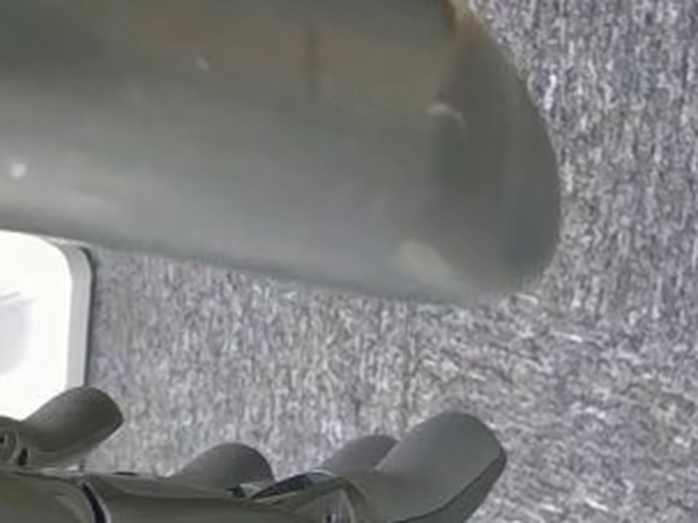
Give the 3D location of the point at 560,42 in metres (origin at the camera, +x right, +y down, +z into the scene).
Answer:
(0.120, -0.127, 0.585)

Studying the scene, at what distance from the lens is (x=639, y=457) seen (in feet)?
1.96

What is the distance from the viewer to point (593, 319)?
0.60 meters

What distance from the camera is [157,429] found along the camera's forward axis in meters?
0.96

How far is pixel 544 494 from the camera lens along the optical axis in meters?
0.65

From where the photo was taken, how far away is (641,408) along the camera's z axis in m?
0.59

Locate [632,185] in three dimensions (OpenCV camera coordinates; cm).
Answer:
(15.4, -4.3, 57.0)

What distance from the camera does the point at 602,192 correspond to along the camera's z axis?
1.913ft

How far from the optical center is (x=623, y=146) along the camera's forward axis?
56.9 cm

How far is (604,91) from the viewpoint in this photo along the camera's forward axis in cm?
57.2

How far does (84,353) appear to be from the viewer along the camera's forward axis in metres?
1.01

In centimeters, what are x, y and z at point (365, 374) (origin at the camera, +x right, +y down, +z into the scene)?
(0.9, 8.3, 74.5)
